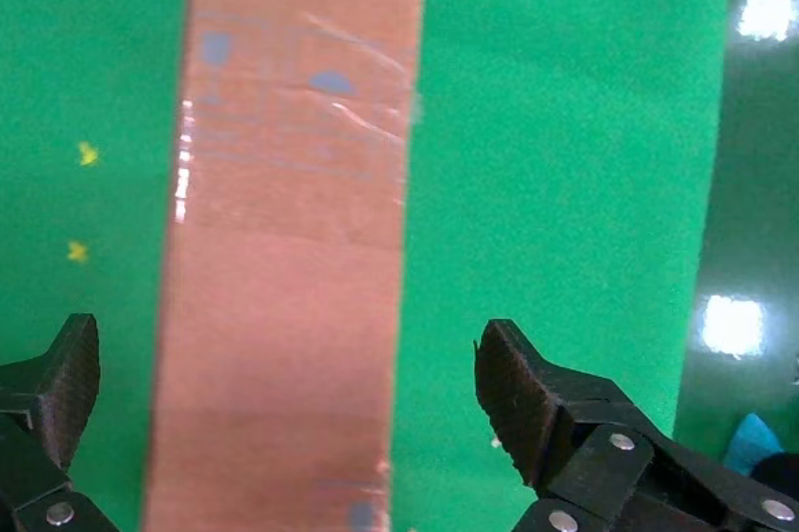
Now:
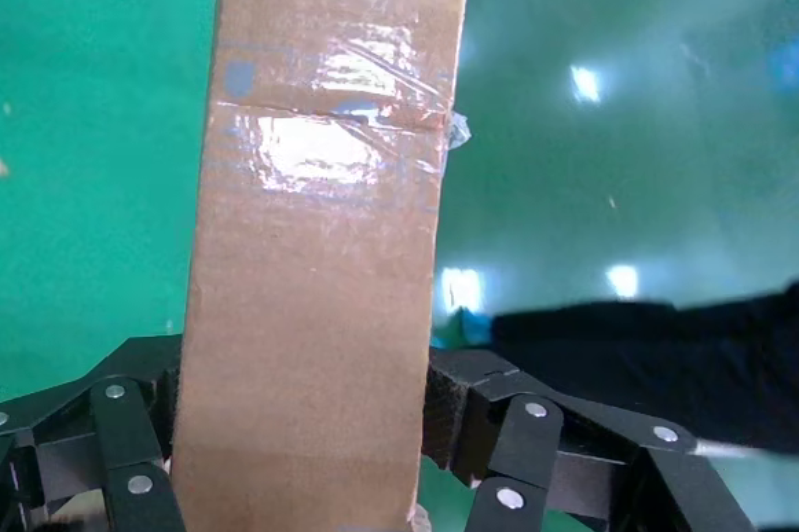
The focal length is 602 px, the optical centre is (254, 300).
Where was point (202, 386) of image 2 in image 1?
moved
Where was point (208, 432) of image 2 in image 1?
moved
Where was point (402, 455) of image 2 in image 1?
moved
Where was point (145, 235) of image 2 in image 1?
[466, 297]
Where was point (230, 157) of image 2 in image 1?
moved
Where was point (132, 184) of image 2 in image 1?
[459, 218]
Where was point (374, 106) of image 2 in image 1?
moved
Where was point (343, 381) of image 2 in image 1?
moved
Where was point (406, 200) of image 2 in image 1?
moved
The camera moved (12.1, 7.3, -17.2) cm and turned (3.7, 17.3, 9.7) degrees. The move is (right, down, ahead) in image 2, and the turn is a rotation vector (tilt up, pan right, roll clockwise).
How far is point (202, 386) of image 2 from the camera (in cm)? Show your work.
In image 1: it moved, so can't triangulate
Depth ~ 12.3 cm
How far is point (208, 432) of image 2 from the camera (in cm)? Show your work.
In image 1: it moved, so can't triangulate
Depth ~ 12.4 cm
